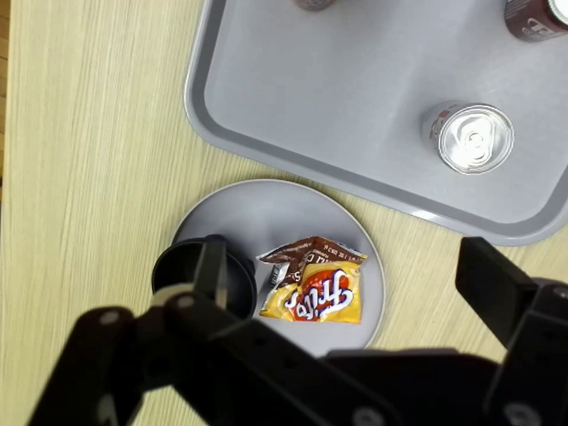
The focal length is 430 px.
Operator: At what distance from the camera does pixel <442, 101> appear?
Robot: Pixel <442, 101> sits about 43.8 cm away.
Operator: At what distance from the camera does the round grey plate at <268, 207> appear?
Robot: The round grey plate at <268, 207> sits about 49.9 cm away.
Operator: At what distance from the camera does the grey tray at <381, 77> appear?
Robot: The grey tray at <381, 77> sits about 44.1 cm away.
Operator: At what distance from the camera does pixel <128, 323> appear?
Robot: Pixel <128, 323> sits about 10.6 cm away.
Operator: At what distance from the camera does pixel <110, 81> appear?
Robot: Pixel <110, 81> sits about 49.2 cm away.
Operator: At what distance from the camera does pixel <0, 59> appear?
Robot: Pixel <0, 59> sits about 127.3 cm away.
